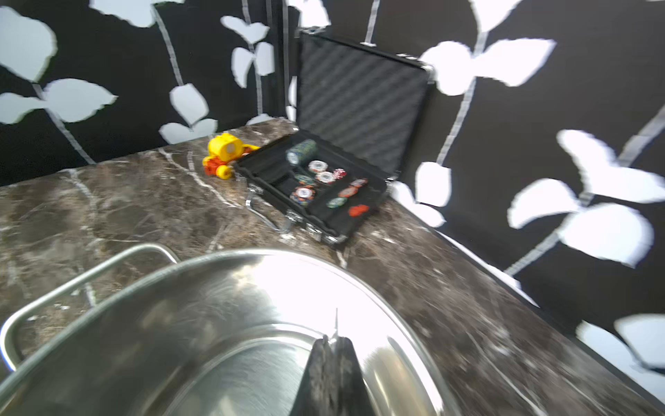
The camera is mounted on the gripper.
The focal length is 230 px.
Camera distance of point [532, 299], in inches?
16.0in
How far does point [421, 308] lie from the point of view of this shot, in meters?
0.358m
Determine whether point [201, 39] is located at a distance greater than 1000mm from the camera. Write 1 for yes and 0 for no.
0
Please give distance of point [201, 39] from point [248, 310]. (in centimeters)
60.9cm
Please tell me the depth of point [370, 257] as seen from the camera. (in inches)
16.2in
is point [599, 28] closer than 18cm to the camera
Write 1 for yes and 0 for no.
0
